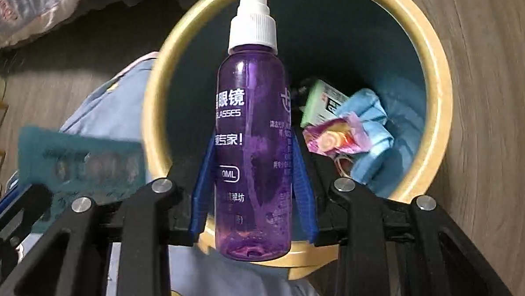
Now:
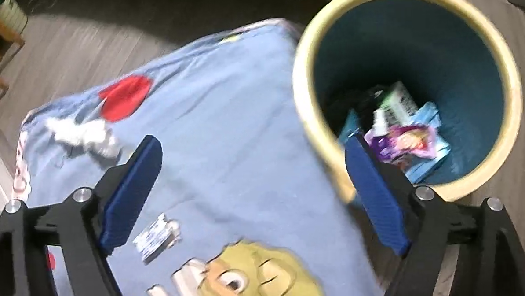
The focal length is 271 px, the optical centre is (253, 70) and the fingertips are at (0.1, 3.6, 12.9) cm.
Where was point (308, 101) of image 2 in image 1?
[154, 152]
